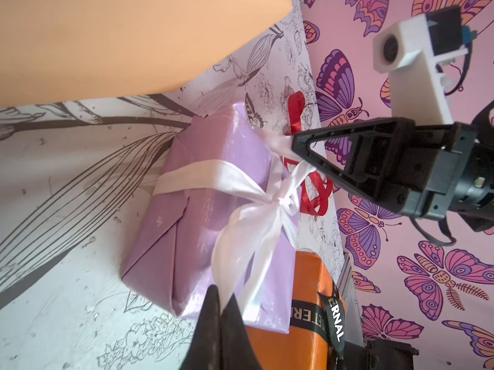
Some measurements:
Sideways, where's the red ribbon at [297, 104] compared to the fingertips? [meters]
0.153 meters right, approximately.
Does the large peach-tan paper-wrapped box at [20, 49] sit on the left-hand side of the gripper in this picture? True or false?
True.
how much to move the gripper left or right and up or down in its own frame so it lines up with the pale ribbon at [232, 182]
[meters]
In the tool frame, pointing the fingers straight at the pale ribbon at [232, 182] calls for a shift of 0.007 meters right and 0.021 meters up.
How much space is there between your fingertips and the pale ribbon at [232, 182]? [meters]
0.068 meters.
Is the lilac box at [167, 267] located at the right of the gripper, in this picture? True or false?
False.
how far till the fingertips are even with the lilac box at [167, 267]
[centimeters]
Roughly 2.8 centimeters ahead of the tips.
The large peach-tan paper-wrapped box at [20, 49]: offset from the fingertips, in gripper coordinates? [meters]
Go 0.074 meters left, 0.093 meters up and 0.028 meters forward.
